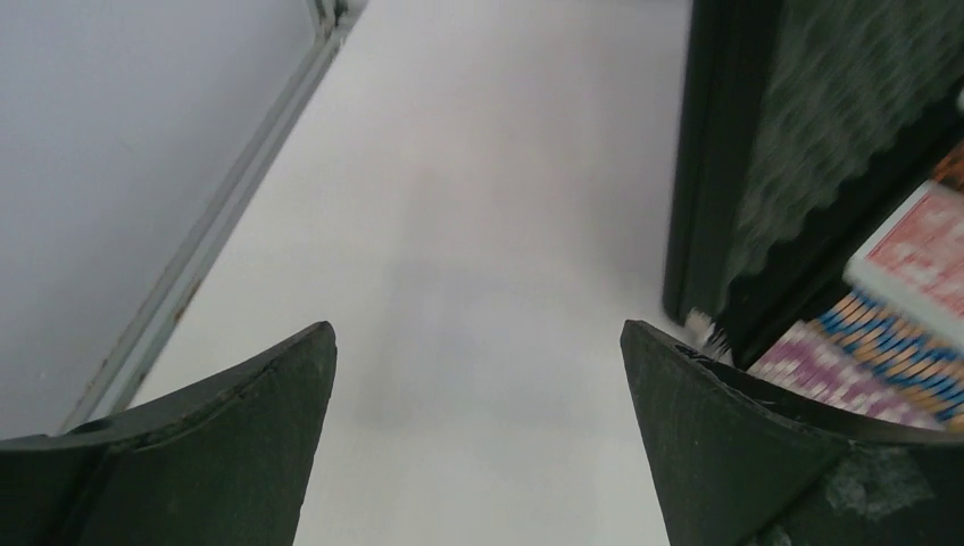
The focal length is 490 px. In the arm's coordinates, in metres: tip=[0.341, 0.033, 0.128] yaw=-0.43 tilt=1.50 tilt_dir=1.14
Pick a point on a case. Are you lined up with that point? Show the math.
Case: pixel (821, 125)
Where the gripper would land if lowered vertically: (490, 449)
Error right in the image: about 0.155 m
Error up in the image: about 0.110 m
Image right, in the arm's axes = (cos(yaw), sin(yaw)) = (cos(-0.43), sin(-0.43)) = (0.909, -0.417)
Image up, in the arm's axes = (-sin(yaw), cos(yaw)) = (0.417, 0.909)
Move = error right * image right + error up * image up = 0.155 * (0.909, -0.417) + 0.110 * (0.417, 0.909) = (0.187, 0.035) m
New position = tip + move = (0.341, 0.033) + (0.187, 0.035) = (0.528, 0.068) m
Distance to move = sqrt(0.187^2 + 0.035^2) = 0.190 m
Lined up (within 0.02 m)? 0.190 >= 0.02, so no
